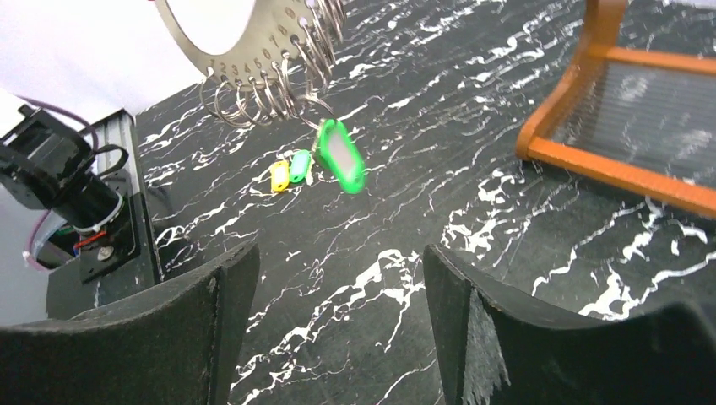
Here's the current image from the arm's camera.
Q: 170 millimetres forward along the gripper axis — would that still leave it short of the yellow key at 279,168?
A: Yes
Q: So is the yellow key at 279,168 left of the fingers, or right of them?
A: Left
